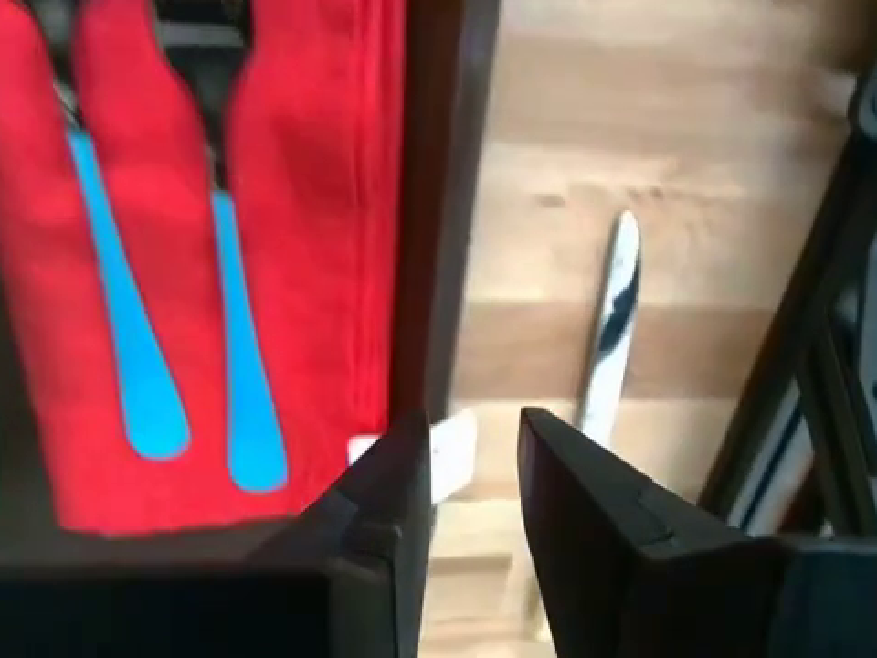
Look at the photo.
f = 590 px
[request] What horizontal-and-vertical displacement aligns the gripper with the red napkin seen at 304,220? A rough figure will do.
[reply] 4 centimeters to the left, 2 centimeters up
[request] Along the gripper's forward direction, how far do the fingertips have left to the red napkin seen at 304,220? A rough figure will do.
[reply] 8 centimeters
